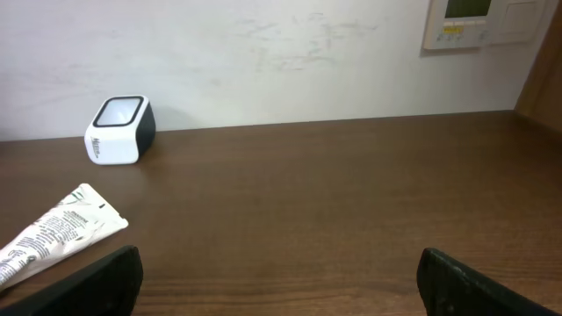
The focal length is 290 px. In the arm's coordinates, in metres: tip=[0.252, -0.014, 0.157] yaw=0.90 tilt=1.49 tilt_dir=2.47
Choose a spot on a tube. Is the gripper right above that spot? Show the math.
Tube: pixel (53, 233)
Spot straight below the gripper: below the picture
Gap right in the picture ≈ -0.252 m
Gap up in the picture ≈ 0.159 m
Picture right, in the arm's axes = (cos(yaw), sin(yaw)) = (cos(0.90), sin(0.90)) = (0.622, 0.783)
Picture up, in the arm's axes = (-sin(yaw), cos(yaw)) = (-0.783, 0.622)
Move = gap right · picture right + gap up · picture up = -0.252 · (0.622, 0.783) + 0.159 · (-0.783, 0.622) = (-0.281, -0.098) m
New position = tip + move = (0.252, -0.014) + (-0.281, -0.098) = (-0.029, -0.112) m
Length of the move = √((-0.281)² + (-0.098)²) = 0.298 m
Lined up (within 0.02 m)? 0.298 ≥ 0.02, so no
